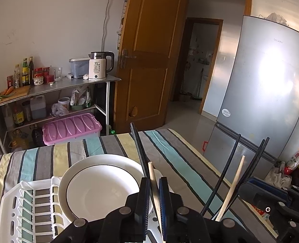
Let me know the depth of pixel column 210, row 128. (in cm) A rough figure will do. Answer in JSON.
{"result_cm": 235}
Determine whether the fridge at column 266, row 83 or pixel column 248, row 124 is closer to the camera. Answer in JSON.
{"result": "fridge at column 266, row 83"}
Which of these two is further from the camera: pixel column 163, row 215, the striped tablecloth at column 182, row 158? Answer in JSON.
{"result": "striped tablecloth at column 182, row 158"}
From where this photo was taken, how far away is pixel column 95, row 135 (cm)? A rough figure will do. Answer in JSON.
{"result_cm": 124}
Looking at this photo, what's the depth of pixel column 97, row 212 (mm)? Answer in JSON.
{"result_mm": 189}
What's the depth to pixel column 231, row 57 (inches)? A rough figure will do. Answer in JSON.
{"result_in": 84}
